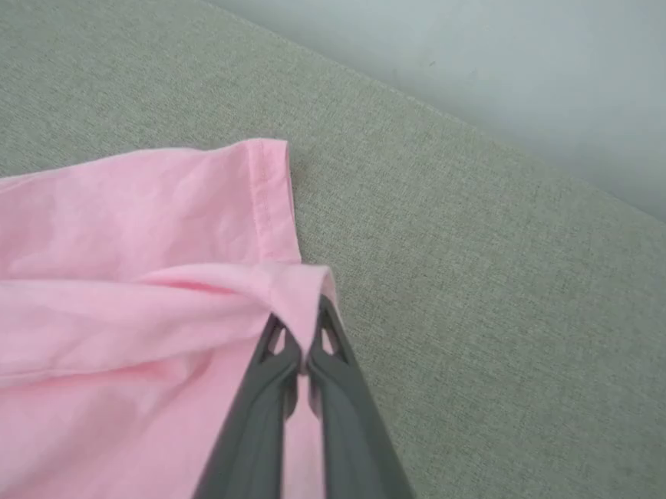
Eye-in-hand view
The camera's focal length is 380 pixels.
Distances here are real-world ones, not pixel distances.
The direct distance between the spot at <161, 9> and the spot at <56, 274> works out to 7.5 inches.
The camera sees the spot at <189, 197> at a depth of 7.6 inches.
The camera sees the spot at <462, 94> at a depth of 13.6 inches.
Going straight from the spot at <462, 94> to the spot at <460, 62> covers 1.4 inches.
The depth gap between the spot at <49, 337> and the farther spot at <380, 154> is 3.0 inches.
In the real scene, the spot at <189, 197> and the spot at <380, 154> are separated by 4.4 inches, point to point.
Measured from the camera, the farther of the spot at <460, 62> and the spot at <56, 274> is the spot at <460, 62>.
